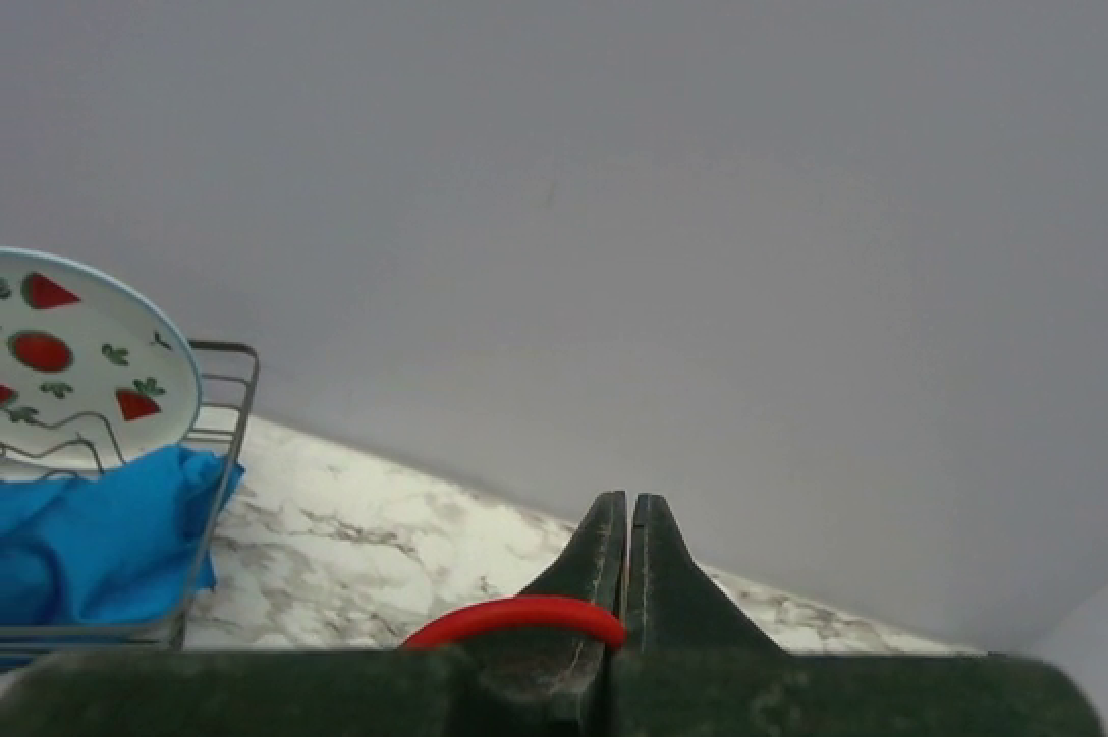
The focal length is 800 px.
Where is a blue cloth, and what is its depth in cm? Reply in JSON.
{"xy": [96, 552], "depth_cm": 49.1}
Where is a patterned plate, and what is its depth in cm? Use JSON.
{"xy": [96, 369], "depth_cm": 59.6}
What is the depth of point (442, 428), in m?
0.701
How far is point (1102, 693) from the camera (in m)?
0.649
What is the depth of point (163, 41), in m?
0.497
